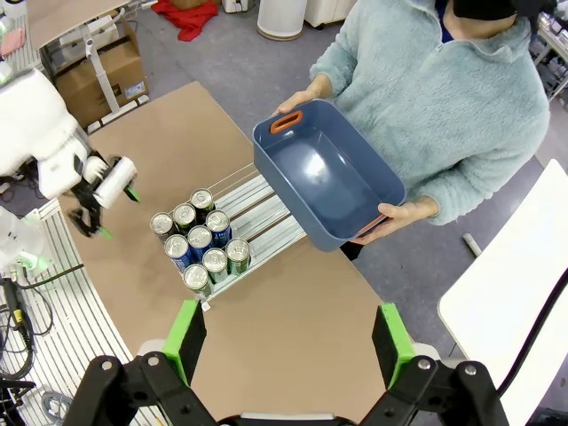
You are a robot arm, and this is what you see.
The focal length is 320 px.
Query: The rack located at (x=267, y=214) nearer to the lens than the blue bin located at (x=324, y=173)? (Y/N)
Result: N
Query: The spot at pixel (x=173, y=225) nearer to the lens than the spot at pixel (x=58, y=109)? (Y/N)
Result: N
Query: The spot at pixel (x=484, y=302) nearer to the lens than the spot at pixel (x=104, y=117)? (Y/N)
Result: Y
Query: The spot at pixel (x=422, y=111) nearer to the lens than the spot at pixel (x=120, y=148)? (Y/N)
Result: Y
Query: Guess how far the spot at pixel (x=59, y=406) is from the lens.
Result: Around 0.666 meters
Query: Distance of the blue bin located at (x=324, y=173) relative to the rack located at (x=267, y=214)?
Result: Around 0.224 meters
Query: The spot at pixel (x=59, y=406) from the spot at pixel (x=104, y=117), distance?
Result: Around 1.856 meters
Query: What's the spatial distance between the spot at pixel (x=58, y=109) and the spot at pixel (x=484, y=302)?
Result: Around 1.133 meters
